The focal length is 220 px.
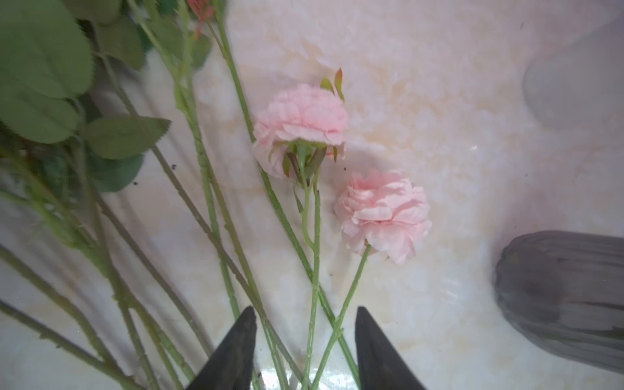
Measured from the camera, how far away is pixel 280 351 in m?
0.17

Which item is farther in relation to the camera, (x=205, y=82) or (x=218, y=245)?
(x=205, y=82)

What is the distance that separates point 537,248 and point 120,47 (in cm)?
38.2

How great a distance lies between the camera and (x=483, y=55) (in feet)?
0.86

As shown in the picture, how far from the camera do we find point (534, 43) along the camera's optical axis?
0.28 meters

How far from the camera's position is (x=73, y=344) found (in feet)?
0.45

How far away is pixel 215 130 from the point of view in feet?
0.62

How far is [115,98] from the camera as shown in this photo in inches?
7.04

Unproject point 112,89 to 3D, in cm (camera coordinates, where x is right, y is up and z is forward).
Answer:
(-15.7, 8.1, 17.9)

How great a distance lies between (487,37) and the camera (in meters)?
0.27

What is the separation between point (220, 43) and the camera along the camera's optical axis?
19.9 centimetres

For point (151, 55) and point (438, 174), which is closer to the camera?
point (151, 55)

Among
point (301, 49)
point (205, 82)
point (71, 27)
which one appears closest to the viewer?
point (71, 27)

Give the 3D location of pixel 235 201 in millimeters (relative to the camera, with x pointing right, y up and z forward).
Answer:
(-58, -6, 184)

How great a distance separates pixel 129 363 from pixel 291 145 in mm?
183

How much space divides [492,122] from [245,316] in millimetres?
315

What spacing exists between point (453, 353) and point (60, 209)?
12.90 inches
